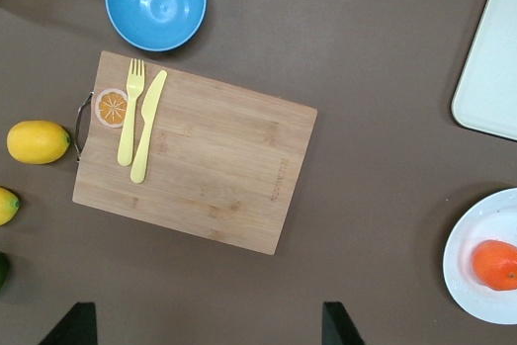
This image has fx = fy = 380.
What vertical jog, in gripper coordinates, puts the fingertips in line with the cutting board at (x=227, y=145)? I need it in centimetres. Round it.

6 up

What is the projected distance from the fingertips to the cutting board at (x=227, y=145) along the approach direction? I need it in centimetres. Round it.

42

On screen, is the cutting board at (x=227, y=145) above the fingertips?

yes

